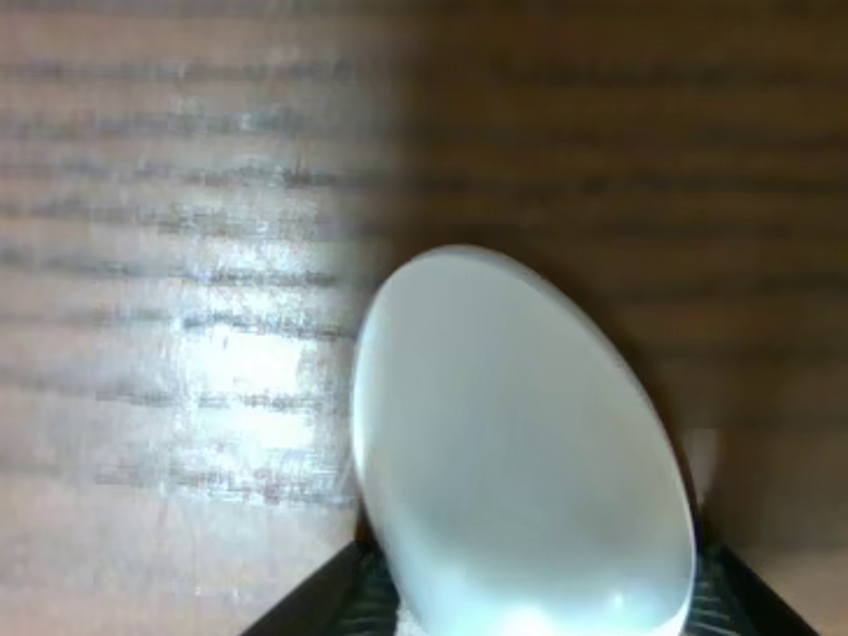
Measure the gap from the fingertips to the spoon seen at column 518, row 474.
0.022 m
